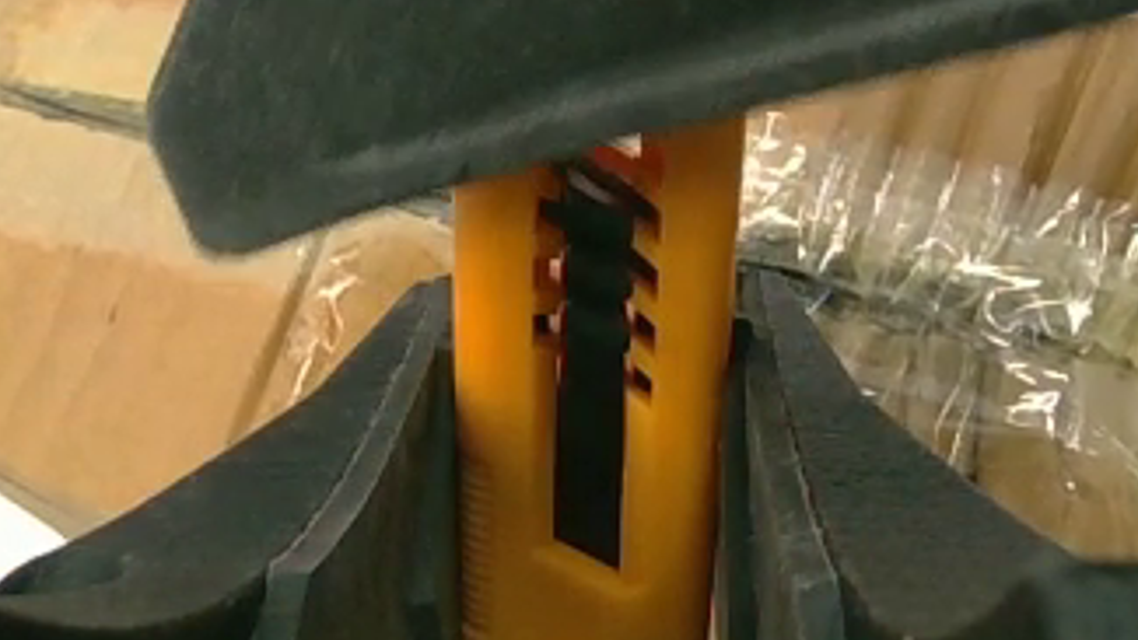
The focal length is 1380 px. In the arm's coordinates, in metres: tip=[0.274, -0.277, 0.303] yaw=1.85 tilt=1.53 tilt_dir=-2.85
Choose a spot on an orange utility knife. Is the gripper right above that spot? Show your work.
Orange utility knife: at (600, 505)
Spot straight below the gripper: (601, 309)
Error right in the picture ~ 0.004 m
Error up in the picture ~ -0.028 m
Picture right, in the arm's axes = (cos(yaw), sin(yaw)) = (cos(1.85), sin(1.85)) = (-0.276, 0.961)
Picture up, in the arm's axes = (-sin(yaw), cos(yaw)) = (-0.961, -0.276)
Move = error right * picture right + error up * picture up = 0.004 * (-0.276, 0.961) + (-0.028) * (-0.961, -0.276) = (0.026, 0.012) m
New position = tip + move = (0.274, -0.277) + (0.026, 0.012) = (0.300, -0.265) m
Distance to move = sqrt(0.026**2 + 0.012**2) = 0.029 m
Lined up (within 0.02 m)? 0.029 >= 0.02, so no
